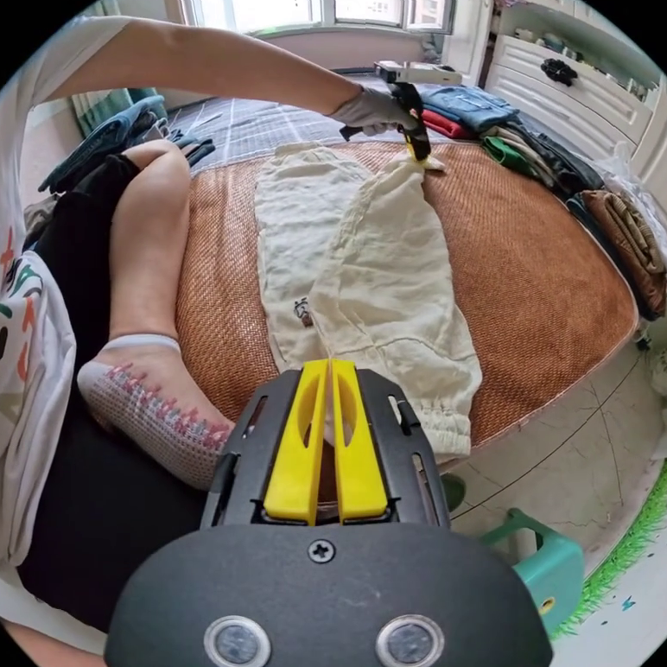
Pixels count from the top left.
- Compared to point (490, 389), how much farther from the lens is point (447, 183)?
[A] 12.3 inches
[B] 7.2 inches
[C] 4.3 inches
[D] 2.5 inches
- B
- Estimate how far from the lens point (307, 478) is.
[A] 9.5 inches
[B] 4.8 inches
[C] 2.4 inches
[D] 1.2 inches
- C
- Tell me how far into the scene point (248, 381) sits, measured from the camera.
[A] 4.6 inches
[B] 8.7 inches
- B
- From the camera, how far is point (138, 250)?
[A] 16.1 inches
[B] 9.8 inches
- B
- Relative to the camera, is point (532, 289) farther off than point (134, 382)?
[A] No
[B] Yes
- B
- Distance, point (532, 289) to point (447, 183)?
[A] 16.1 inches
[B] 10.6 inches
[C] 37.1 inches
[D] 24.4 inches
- B
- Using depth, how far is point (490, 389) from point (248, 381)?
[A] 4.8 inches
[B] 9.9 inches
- B
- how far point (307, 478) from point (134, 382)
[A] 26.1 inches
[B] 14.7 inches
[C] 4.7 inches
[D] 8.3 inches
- D
